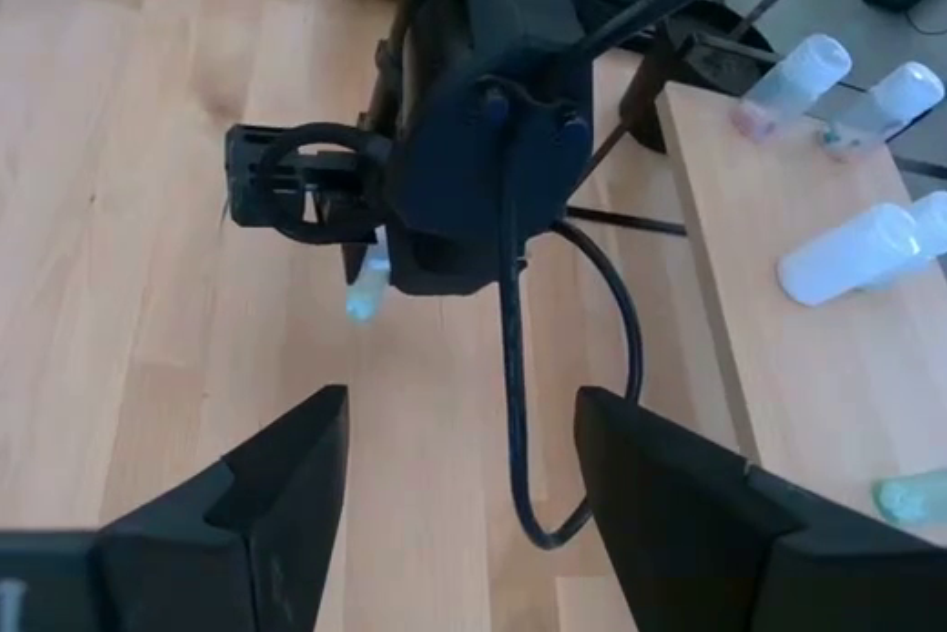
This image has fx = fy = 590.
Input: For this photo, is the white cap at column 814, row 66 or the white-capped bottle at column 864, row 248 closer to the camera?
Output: The white-capped bottle.
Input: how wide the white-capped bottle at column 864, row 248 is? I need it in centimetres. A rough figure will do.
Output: 3cm.
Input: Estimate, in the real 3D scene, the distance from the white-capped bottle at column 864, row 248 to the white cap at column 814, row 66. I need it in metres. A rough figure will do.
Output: 0.13m.
